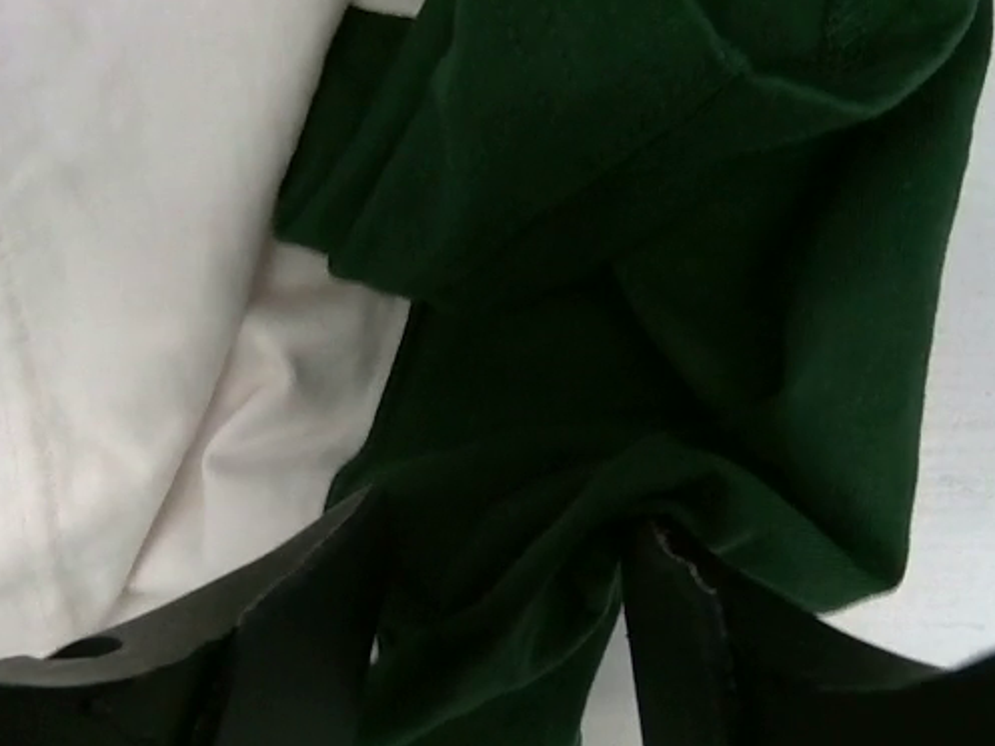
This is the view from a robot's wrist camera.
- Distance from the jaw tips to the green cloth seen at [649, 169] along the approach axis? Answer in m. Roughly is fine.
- Around 0.03 m forward.
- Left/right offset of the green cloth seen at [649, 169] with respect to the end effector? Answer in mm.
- About 24 mm to the right.
